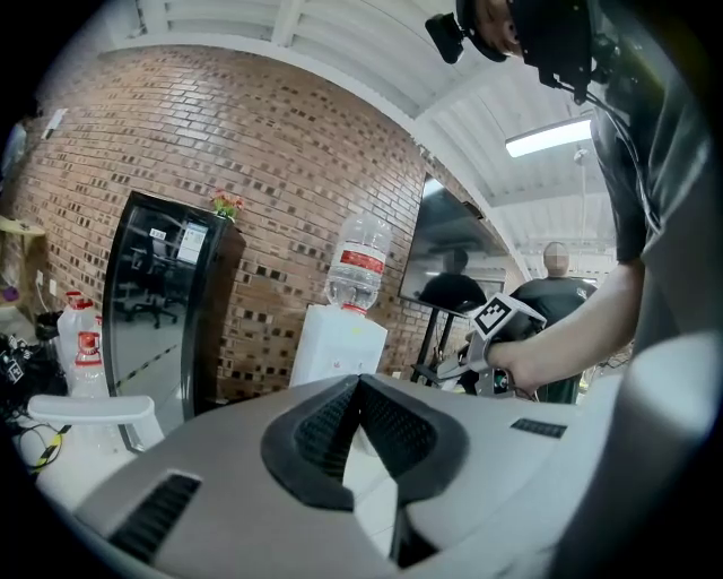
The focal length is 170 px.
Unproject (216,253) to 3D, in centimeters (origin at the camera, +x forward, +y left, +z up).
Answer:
(41.8, 44.1, 10.2)

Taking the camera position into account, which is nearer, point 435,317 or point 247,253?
point 247,253

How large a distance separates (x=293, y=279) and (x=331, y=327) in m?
0.458

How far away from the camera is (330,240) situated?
101.5 cm

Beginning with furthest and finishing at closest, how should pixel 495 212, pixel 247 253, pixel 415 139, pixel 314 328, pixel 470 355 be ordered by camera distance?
pixel 495 212
pixel 415 139
pixel 247 253
pixel 314 328
pixel 470 355

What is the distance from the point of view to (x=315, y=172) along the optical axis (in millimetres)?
922

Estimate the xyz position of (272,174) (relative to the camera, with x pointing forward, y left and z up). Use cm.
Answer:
(80.5, 51.2, 64.6)

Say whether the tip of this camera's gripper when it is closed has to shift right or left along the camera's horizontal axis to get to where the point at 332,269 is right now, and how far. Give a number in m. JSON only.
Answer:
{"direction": "left", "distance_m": 0.142}

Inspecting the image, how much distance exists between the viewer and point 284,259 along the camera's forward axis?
0.895m

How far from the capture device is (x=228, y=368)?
77.5 centimetres

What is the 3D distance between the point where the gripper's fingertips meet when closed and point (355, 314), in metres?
0.635

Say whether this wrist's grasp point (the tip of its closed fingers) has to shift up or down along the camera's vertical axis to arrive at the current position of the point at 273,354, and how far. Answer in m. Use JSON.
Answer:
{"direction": "down", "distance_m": 0.343}

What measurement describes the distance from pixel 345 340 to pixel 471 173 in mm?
2734

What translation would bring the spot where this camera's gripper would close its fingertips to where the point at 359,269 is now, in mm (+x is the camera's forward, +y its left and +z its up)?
(605, 19, 129)

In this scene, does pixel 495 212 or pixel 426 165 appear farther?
pixel 495 212

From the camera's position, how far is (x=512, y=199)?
1.896 m

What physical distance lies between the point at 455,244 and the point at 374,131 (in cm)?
110.1

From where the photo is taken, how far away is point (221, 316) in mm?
666

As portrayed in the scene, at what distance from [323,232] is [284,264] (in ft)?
0.988

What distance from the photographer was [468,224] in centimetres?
103.9

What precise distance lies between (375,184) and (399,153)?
1.504 feet

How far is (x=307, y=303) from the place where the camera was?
982 mm

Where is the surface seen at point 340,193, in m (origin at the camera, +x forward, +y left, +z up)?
(1.015, 0.141, 0.605)

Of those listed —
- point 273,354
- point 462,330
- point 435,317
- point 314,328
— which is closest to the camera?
point 314,328

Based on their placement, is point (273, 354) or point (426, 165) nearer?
point (273, 354)

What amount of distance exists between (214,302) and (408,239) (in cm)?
130.1

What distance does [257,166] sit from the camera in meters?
0.755
